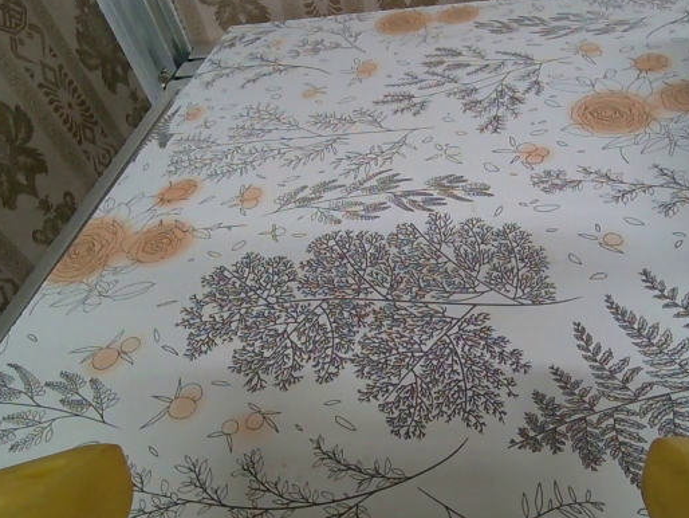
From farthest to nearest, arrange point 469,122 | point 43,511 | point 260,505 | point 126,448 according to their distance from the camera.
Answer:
point 469,122 > point 126,448 > point 260,505 > point 43,511

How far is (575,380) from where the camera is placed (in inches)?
6.78

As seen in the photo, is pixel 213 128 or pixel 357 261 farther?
pixel 213 128

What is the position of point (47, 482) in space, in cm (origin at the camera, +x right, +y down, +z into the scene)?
(-4.3, 3.3, 7.7)

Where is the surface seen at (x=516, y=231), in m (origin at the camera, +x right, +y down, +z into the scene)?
(0.075, -0.012, 0.224)

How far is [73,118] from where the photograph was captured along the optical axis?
0.393 meters

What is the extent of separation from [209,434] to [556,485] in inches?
4.66

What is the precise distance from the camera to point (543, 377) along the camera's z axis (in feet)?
0.576

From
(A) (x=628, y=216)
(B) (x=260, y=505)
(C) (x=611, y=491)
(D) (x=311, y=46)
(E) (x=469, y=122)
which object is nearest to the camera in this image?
(C) (x=611, y=491)

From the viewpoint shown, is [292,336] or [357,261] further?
[357,261]

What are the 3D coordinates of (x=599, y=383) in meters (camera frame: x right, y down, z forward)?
(0.086, 0.042, 0.169)

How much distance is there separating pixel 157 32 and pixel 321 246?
1.027ft

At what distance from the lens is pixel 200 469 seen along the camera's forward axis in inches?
7.10

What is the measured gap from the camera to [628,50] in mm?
303

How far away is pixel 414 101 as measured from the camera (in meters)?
0.310

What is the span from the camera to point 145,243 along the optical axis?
0.889 feet

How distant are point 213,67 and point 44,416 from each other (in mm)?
277

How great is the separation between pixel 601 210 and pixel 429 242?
7.6cm

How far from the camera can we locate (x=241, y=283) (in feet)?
0.778

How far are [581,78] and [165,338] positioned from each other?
26.1cm

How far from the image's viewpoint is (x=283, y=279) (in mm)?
233

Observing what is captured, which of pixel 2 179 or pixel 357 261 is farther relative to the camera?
pixel 2 179

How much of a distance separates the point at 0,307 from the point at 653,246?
36.3 centimetres
